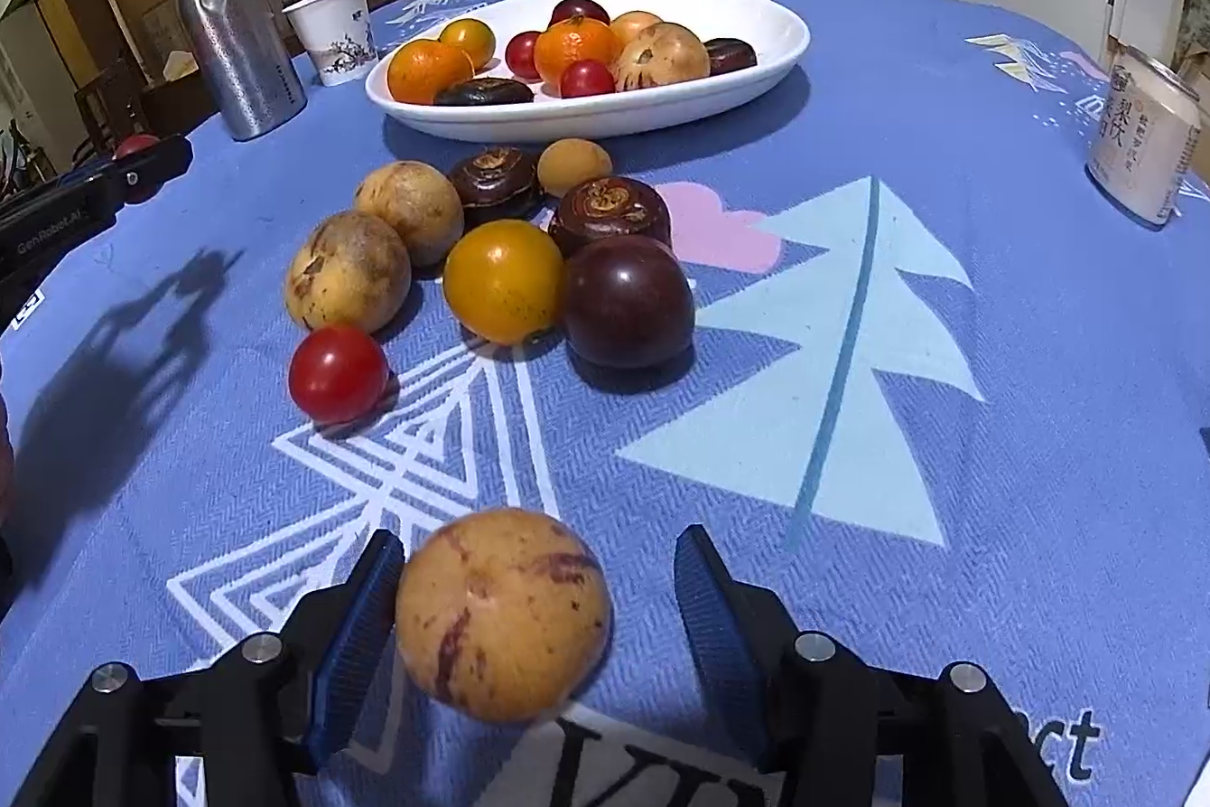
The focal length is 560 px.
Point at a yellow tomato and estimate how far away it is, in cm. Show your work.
Position in the image: (507, 269)
Edge pixels: (502, 220), (502, 344)
Size in pixels = 344 - 220 = 124 px
Real size ≈ 3.7 cm
Depth = focal length * real size / size in pixels = 560 * 3.7 / 124 = 16.7 cm
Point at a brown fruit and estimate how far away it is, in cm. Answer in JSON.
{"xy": [412, 196], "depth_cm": 18.0}
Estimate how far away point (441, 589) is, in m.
0.095
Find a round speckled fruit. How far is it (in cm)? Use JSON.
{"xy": [502, 608], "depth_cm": 9.2}
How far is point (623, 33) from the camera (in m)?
0.263
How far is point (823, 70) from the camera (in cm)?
26.7
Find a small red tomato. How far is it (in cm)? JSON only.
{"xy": [337, 371], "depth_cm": 15.2}
